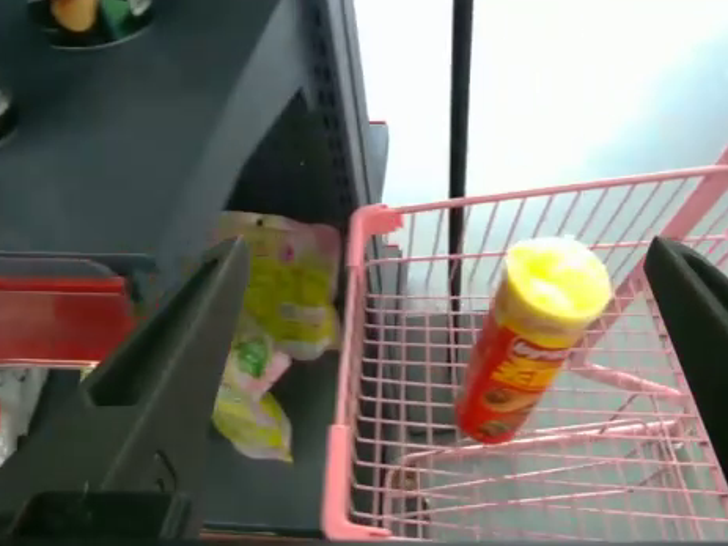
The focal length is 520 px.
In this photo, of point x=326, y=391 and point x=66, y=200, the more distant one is point x=326, y=391.
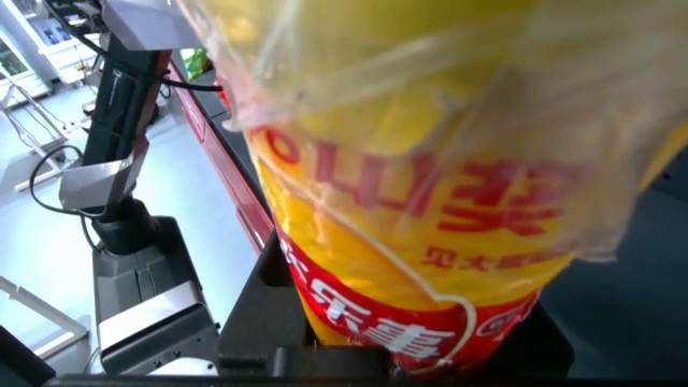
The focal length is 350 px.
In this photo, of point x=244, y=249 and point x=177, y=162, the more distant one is point x=177, y=162.
